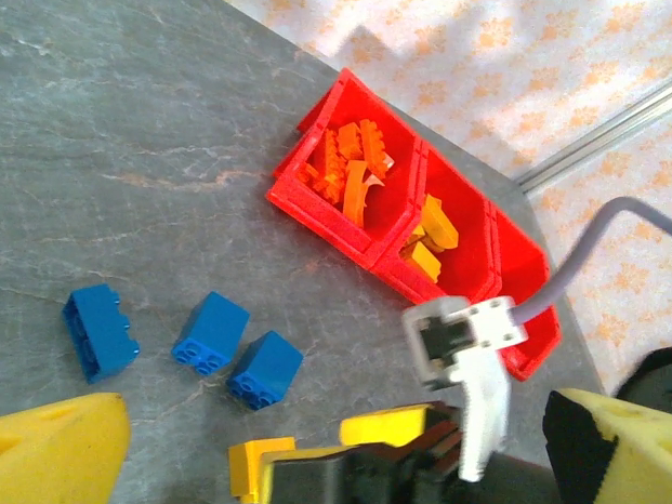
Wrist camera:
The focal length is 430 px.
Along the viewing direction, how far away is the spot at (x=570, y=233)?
84 centimetres

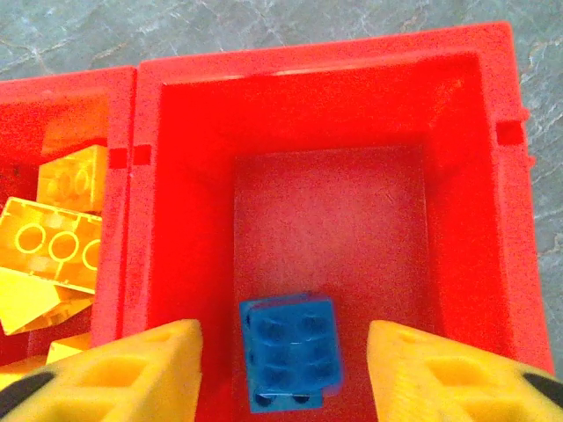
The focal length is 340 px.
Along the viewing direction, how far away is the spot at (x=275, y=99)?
12 centimetres

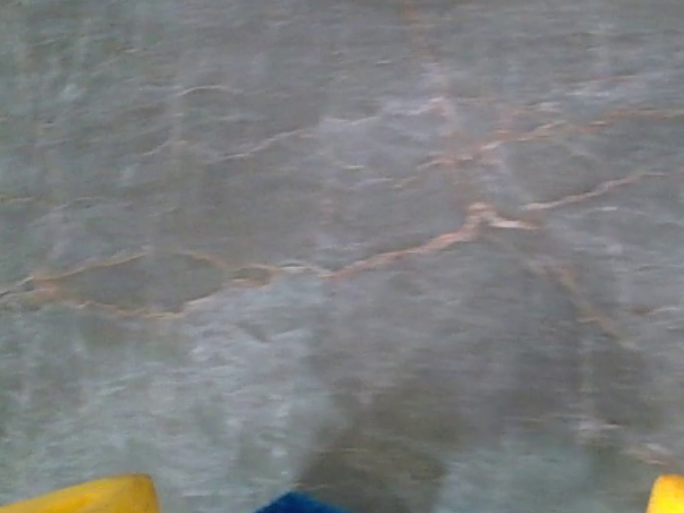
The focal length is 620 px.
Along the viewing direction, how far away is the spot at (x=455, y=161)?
15 centimetres

